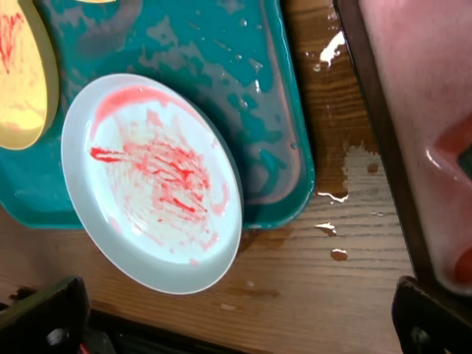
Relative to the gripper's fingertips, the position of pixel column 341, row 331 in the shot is lower.
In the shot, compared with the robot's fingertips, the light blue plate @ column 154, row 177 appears higher.
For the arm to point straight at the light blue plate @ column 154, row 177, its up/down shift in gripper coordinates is 0.04 m down.
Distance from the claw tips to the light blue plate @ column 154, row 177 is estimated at 0.19 m.
